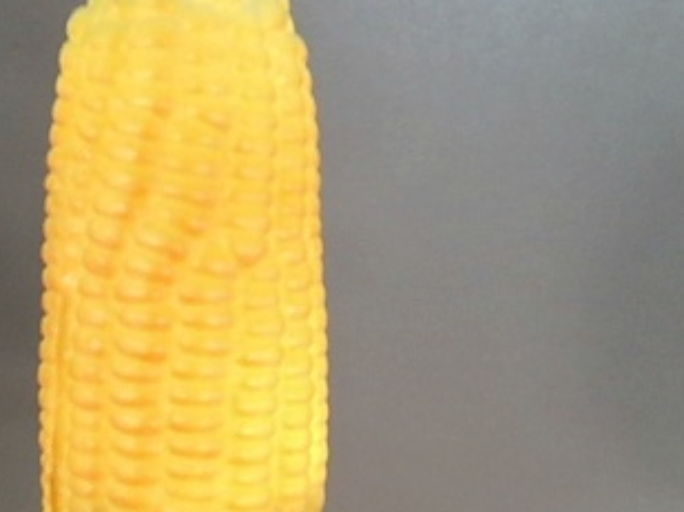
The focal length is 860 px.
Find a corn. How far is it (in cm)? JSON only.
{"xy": [182, 375], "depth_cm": 12.5}
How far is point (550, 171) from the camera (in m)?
0.384
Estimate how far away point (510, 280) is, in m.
0.403
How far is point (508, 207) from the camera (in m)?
0.390
